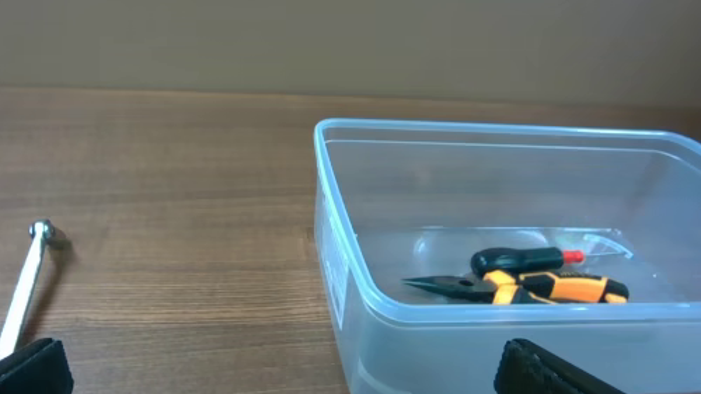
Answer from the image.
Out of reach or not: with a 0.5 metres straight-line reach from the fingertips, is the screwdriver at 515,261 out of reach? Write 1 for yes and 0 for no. 0
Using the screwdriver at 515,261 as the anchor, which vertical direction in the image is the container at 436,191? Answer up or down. up
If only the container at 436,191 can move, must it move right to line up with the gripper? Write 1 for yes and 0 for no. 0
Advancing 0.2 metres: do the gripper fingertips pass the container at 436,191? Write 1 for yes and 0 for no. 0
